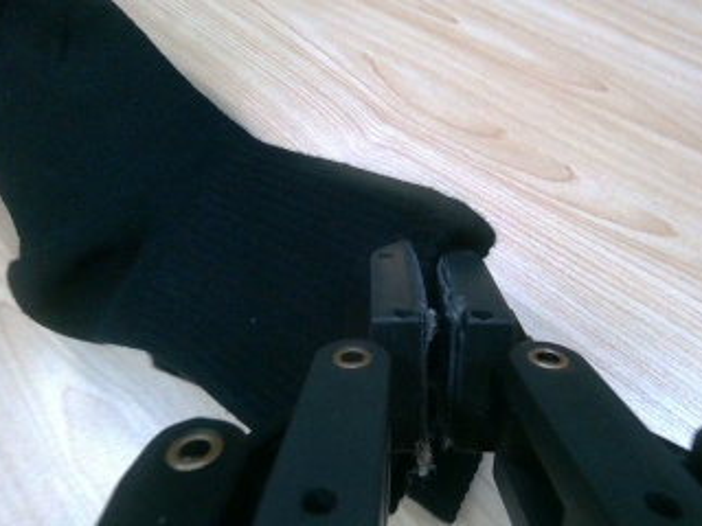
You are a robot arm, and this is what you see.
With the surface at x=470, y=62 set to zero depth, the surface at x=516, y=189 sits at -4.5 cm.
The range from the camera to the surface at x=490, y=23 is 28.5 cm.
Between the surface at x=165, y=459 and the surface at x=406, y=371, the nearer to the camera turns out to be the surface at x=165, y=459.
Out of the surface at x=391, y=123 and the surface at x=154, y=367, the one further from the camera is the surface at x=391, y=123.
